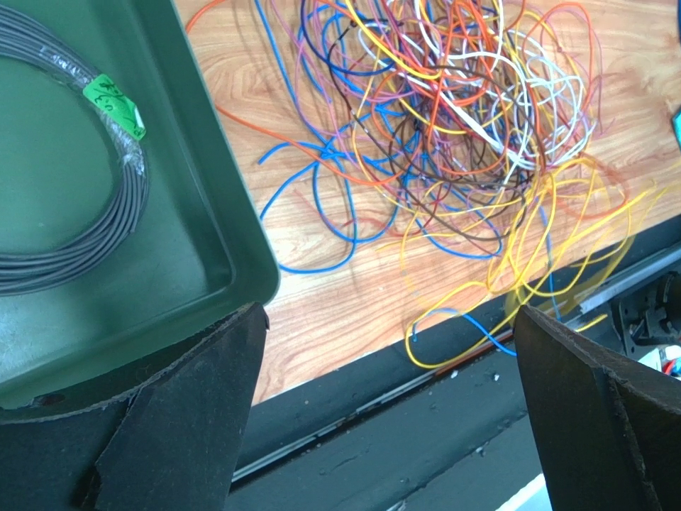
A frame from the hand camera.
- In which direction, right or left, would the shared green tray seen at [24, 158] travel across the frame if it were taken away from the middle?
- left
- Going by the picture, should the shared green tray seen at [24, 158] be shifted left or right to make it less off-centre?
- right
